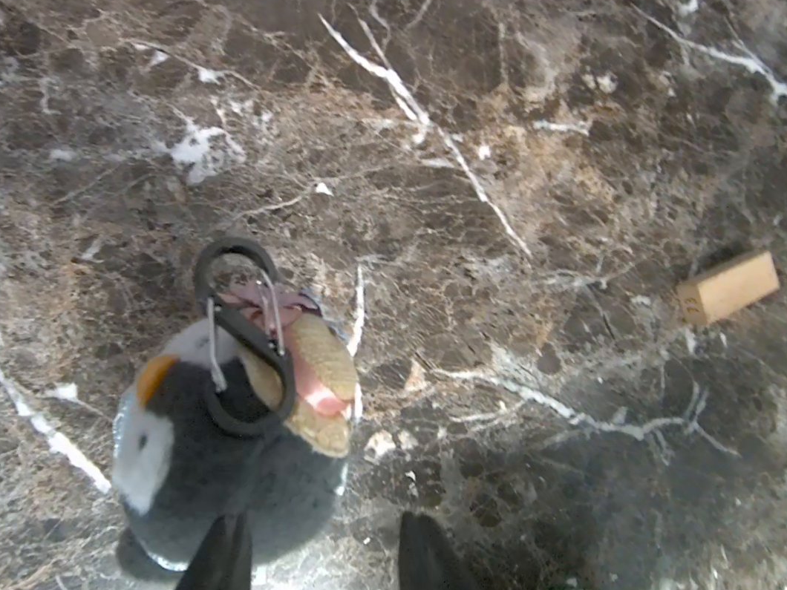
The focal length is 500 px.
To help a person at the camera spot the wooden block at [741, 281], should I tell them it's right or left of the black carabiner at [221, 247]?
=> right
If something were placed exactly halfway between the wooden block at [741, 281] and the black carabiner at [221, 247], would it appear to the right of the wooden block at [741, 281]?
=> no
